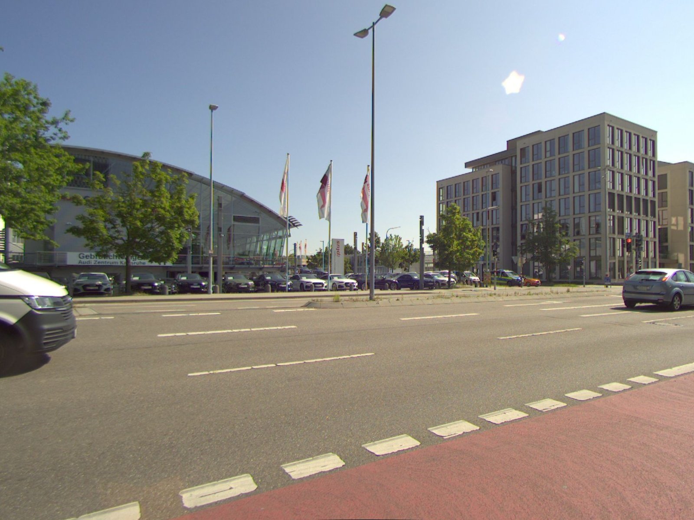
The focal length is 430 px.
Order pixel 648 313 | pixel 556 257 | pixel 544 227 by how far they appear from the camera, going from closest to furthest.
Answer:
pixel 648 313 < pixel 544 227 < pixel 556 257

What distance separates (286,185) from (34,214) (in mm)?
13392

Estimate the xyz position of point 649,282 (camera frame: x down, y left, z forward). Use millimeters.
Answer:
(784, -10899, 14805)

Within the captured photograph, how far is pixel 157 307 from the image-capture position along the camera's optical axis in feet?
47.6

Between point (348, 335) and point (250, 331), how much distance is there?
6.77 feet

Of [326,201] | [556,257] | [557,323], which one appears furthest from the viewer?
[556,257]

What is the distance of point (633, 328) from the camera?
9742mm

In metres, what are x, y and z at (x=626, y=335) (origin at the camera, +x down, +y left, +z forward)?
(1.55, -5.97, 8.80)

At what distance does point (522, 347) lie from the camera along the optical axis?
7.47 metres

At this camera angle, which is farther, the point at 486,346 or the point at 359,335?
the point at 359,335

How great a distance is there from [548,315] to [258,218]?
124 feet

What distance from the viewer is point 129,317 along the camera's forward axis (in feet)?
35.5

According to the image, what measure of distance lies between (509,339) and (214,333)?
605 cm

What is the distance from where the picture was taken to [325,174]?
29731 mm

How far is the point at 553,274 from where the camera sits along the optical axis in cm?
7347

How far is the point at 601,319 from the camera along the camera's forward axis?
11517 millimetres

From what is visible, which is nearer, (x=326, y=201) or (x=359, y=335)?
(x=359, y=335)

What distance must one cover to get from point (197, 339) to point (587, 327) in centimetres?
875

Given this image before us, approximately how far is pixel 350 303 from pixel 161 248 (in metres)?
14.7

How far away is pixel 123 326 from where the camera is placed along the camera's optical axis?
379 inches

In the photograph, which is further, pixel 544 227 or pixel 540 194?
pixel 540 194

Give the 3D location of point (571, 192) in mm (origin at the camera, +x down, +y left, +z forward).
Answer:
(-11130, -38244, 70921)

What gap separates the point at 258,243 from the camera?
4606 centimetres
